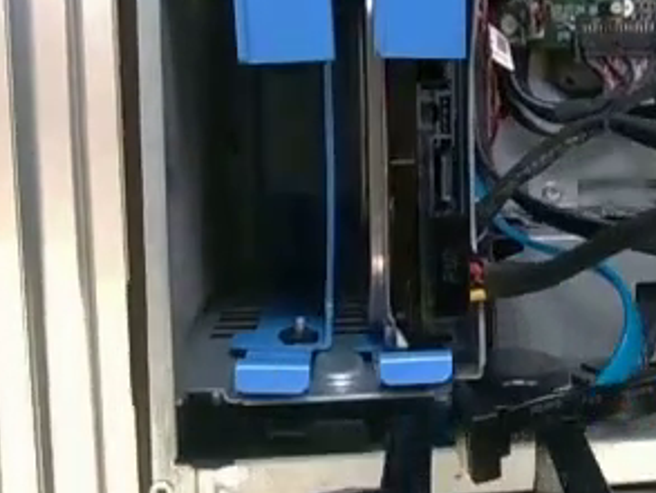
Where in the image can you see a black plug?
(500, 386)

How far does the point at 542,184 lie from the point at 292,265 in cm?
10.2

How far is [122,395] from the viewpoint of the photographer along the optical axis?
357mm

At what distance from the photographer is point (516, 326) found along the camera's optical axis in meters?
0.260

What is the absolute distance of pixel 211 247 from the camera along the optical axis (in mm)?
275

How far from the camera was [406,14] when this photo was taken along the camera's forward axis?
19.0 centimetres

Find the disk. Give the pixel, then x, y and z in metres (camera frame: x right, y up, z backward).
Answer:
(428, 140), at (0.023, 0.024, -0.200)

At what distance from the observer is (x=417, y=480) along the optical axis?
0.426 feet

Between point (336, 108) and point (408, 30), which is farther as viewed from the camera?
point (336, 108)

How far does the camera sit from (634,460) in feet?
0.627

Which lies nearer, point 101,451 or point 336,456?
point 336,456

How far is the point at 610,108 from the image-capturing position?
1.044 feet

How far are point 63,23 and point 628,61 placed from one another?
21.5 cm

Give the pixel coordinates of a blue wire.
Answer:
(628,346)

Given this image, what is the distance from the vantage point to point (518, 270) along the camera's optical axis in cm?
19.1

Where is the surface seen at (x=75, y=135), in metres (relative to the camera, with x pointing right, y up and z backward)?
(-0.096, 0.043, -0.347)

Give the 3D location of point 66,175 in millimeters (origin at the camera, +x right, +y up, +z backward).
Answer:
(-99, 27, -348)

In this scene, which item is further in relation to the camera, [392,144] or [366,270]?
[366,270]

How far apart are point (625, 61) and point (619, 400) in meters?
0.192

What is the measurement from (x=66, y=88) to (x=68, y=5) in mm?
31
